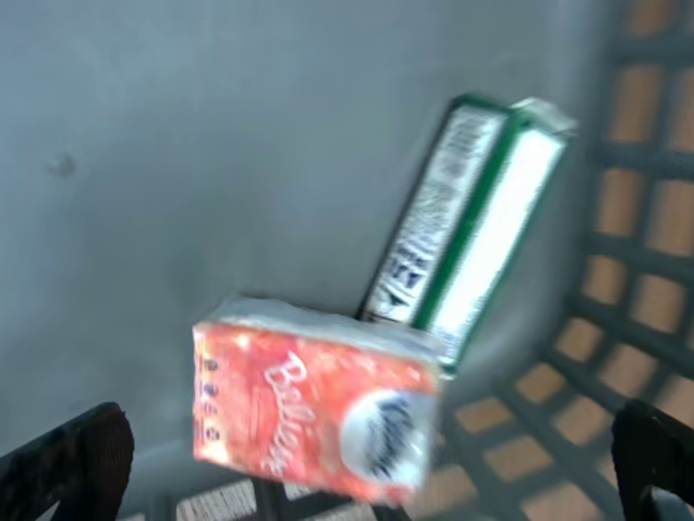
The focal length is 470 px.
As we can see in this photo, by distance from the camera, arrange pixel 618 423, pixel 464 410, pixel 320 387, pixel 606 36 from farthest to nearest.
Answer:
pixel 464 410
pixel 606 36
pixel 320 387
pixel 618 423

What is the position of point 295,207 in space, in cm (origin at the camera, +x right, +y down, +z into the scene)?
(-1.7, -1.7, 15.7)

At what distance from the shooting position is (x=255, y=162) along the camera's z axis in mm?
148

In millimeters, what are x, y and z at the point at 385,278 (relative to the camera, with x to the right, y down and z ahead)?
(14, 7, 170)

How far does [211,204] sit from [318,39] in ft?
0.20

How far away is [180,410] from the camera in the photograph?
16.6 centimetres

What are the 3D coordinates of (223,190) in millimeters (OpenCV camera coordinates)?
(-38, -22, 148)

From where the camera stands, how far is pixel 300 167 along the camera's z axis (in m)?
0.15

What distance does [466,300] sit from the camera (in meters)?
0.16

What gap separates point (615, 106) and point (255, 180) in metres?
0.13

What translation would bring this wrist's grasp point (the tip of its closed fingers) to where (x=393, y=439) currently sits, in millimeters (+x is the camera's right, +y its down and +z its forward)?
(9, 16, 34)

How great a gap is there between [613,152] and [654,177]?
0.69 inches

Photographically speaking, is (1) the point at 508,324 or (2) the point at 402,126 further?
(1) the point at 508,324

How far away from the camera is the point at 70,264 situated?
0.14m

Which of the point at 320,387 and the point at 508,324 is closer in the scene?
the point at 320,387

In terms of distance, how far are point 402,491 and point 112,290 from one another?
0.346ft

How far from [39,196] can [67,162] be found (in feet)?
0.04

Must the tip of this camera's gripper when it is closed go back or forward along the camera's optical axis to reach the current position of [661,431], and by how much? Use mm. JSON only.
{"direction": "back", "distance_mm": 19}

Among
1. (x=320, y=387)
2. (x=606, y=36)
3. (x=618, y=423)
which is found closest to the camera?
(x=618, y=423)

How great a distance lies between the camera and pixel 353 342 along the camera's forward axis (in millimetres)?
128

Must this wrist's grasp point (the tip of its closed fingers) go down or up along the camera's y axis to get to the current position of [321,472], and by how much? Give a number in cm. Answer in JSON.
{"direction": "down", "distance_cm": 2.6}

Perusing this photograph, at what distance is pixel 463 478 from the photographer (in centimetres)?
16.2

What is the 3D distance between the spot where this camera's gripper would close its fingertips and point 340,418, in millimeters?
36

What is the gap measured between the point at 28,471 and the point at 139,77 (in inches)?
3.97

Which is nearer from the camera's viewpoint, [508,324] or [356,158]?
[356,158]

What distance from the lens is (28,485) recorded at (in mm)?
71

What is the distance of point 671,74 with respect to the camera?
0.14 m
